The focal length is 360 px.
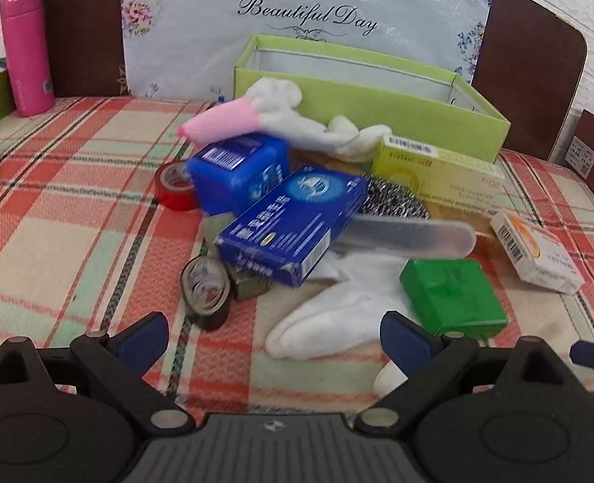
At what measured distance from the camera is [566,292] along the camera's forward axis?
266 millimetres

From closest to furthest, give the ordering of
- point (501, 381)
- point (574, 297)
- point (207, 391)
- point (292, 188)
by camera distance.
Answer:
point (501, 381), point (207, 391), point (292, 188), point (574, 297)

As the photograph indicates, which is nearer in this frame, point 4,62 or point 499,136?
point 499,136

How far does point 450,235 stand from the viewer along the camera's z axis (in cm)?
24.1

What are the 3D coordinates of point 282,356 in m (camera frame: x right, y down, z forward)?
(-0.008, 0.065, 0.193)

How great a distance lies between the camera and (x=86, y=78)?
407mm

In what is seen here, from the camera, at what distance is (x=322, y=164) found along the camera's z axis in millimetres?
288

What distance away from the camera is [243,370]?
0.187 m

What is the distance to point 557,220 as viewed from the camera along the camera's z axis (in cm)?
35.6

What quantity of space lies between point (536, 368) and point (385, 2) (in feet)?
1.413

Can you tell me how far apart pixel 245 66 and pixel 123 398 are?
0.321 meters

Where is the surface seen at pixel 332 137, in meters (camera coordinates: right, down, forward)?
(0.027, -0.078, 0.260)

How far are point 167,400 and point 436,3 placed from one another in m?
0.484

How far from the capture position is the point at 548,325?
9.46 inches

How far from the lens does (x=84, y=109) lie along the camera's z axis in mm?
381

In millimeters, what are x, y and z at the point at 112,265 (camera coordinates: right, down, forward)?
(-127, 18, 222)

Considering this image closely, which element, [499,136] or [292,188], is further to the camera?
[499,136]

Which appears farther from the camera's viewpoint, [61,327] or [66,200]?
[66,200]

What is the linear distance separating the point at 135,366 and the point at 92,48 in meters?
0.469

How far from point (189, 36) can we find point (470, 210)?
14.95 inches

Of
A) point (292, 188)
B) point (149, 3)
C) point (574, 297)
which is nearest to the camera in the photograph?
point (292, 188)

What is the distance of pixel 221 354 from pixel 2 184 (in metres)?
0.274

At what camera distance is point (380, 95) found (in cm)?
28.8
